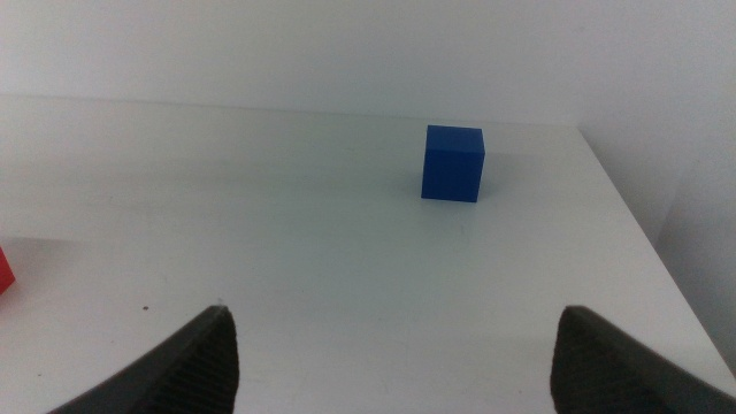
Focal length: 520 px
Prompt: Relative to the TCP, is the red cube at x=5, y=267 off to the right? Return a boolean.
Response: False

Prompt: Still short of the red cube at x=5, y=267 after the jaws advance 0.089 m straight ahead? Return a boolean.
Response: True

